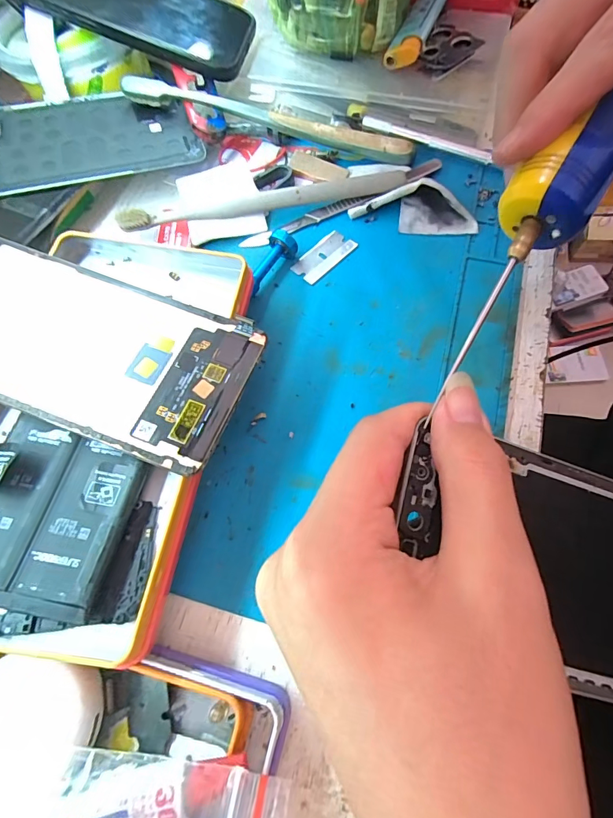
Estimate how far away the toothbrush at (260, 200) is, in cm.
24.6
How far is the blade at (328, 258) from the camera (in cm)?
24.4
